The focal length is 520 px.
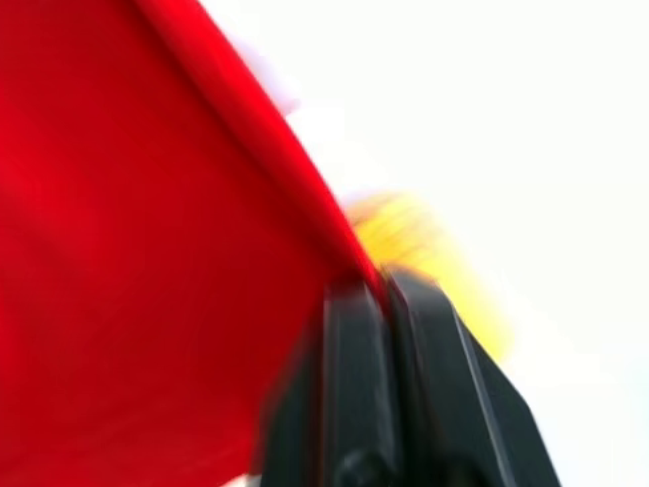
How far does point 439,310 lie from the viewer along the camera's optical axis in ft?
0.23

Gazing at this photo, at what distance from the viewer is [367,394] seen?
63 millimetres

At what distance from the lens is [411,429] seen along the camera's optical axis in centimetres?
6.2

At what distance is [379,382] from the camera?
0.07m

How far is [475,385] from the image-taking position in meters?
0.06

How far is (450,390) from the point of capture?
62mm

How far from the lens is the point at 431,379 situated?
0.207ft

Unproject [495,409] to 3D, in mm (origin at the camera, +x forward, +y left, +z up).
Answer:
(61, -20, -20)

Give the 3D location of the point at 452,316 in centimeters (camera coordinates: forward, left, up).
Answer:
(6.9, -1.7, -1.0)

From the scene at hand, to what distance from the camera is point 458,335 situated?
63 mm

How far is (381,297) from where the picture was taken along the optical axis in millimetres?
76

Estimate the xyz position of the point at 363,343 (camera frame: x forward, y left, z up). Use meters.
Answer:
(0.066, -0.005, -0.013)
